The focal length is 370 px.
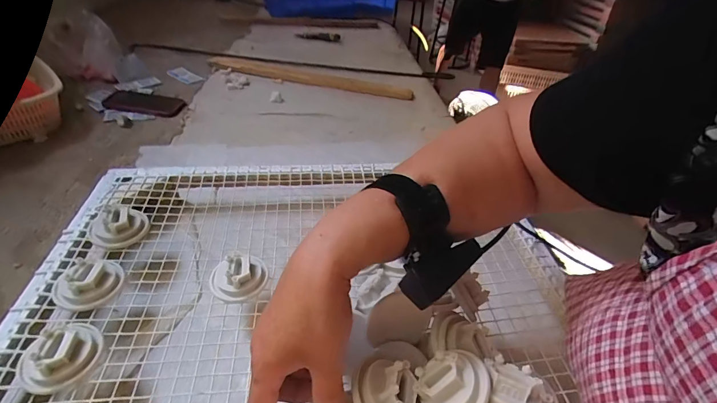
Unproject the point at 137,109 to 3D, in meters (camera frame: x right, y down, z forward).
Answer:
(-0.488, -0.204, 0.818)

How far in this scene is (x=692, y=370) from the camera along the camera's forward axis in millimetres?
169

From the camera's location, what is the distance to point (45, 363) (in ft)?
1.040

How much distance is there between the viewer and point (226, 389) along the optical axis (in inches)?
13.36

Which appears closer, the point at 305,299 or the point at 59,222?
the point at 305,299

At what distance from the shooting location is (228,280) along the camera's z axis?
405mm

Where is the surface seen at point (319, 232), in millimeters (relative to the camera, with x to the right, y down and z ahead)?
(-28, 22, 268)

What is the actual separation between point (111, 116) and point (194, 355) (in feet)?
2.149

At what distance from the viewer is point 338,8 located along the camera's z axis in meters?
1.558

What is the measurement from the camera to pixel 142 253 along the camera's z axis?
0.449m

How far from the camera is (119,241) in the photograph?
0.450 m

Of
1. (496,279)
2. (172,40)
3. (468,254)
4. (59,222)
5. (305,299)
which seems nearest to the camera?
(305,299)

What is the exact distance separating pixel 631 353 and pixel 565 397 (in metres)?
0.111

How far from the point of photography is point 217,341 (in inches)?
14.72

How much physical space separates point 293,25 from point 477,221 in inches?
52.04

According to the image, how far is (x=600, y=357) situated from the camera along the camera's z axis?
281mm

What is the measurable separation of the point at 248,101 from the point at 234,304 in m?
0.632

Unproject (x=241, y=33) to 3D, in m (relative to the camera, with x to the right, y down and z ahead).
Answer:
(-0.399, -0.569, 1.255)

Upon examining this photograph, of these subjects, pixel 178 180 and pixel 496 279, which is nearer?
pixel 496 279

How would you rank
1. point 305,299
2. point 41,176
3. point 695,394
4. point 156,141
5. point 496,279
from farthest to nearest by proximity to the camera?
point 156,141 → point 41,176 → point 496,279 → point 305,299 → point 695,394

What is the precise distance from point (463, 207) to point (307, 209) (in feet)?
0.922

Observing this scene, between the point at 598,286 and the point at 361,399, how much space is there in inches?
9.45

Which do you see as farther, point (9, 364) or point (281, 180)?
point (281, 180)
